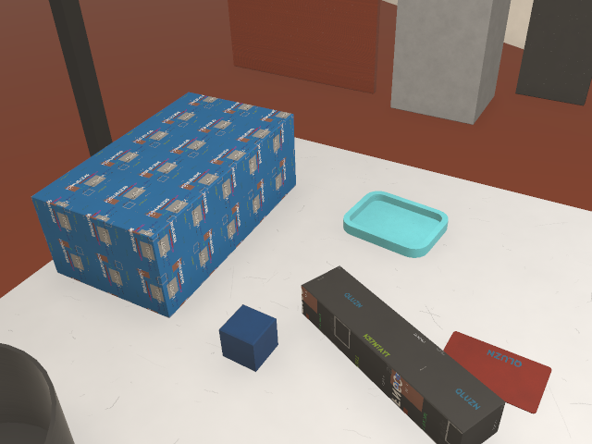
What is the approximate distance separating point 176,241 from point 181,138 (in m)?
0.155

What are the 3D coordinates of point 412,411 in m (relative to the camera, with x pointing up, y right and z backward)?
(-0.148, 0.091, -0.482)

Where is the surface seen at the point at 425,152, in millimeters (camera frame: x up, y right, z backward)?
(302, 556, -2657)

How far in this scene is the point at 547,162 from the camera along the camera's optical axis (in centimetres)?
255.7

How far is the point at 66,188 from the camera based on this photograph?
1.953ft

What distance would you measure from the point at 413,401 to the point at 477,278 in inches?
7.44

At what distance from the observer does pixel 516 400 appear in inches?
19.69

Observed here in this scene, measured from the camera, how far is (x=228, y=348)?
533 mm

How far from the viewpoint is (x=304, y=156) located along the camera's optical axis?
0.823 meters

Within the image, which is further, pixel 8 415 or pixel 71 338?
pixel 71 338

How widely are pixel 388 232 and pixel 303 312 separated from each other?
155 millimetres

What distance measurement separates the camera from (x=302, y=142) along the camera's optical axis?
0.854 meters

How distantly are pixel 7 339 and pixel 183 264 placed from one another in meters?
0.180

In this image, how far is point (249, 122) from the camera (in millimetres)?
694

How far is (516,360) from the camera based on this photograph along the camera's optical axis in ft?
1.749

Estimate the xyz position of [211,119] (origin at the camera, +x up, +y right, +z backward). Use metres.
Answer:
(0.118, -0.098, -0.703)

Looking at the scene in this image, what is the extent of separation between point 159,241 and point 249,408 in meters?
0.163

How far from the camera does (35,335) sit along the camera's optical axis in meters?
0.573

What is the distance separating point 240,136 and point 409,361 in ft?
1.021

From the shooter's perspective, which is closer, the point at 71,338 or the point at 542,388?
the point at 542,388
